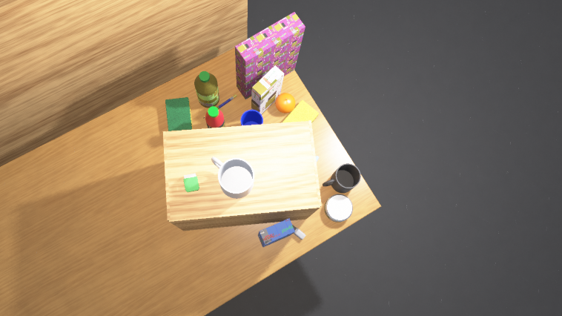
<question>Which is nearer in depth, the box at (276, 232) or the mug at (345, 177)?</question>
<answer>the box</answer>
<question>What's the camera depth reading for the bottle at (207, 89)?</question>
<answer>approx. 1.37 meters</answer>
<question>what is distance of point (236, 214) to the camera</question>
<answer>approx. 1.14 meters</answer>
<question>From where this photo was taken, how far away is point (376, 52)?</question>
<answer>approx. 2.29 meters</answer>
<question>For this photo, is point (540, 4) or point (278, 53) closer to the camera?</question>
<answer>point (278, 53)</answer>
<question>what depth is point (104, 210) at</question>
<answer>approx. 1.39 meters</answer>
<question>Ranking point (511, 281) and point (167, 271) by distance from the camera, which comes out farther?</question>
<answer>point (511, 281)</answer>
